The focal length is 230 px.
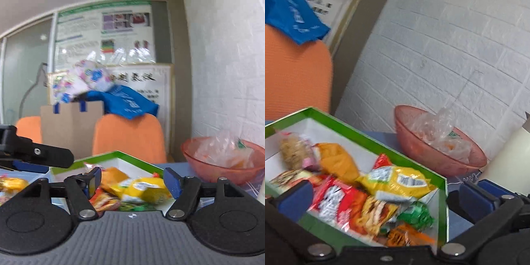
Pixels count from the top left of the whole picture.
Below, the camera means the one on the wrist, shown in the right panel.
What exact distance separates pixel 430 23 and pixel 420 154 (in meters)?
0.554

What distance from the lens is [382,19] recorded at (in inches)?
38.35

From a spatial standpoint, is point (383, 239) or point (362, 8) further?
point (362, 8)

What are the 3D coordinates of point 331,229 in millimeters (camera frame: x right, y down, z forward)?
(-62, 92, 194)

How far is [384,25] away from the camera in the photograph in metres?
0.961

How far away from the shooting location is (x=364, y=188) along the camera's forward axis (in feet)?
0.950

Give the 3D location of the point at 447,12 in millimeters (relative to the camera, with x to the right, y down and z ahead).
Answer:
(183, -429, 719)

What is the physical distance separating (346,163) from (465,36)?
23.20 inches

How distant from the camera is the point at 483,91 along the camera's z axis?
0.619 meters

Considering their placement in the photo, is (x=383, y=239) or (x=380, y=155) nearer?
(x=383, y=239)

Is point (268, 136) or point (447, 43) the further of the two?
point (447, 43)

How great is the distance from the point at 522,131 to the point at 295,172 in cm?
43.6

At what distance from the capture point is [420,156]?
459mm

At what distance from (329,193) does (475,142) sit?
48.5 cm

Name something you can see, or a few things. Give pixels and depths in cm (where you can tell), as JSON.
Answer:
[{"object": "orange chair", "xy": [274, 74], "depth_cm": 57.2}, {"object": "yellow packet", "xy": [396, 180], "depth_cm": 29.9}, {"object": "white jug", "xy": [527, 156], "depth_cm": 41.2}, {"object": "pink bowl", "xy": [438, 150]}]

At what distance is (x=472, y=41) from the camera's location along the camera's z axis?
646 mm

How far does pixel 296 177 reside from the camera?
0.252 meters

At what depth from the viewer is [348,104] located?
3.628 ft
